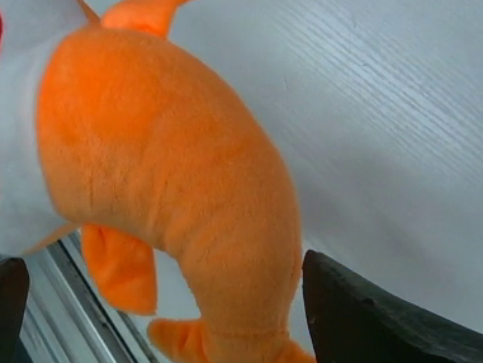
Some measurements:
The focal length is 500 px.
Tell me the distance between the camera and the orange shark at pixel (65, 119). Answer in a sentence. The estimated depth of the orange shark from the camera is 16.1 cm.
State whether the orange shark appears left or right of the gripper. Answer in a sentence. In the photo, the orange shark is found to the left of the gripper.
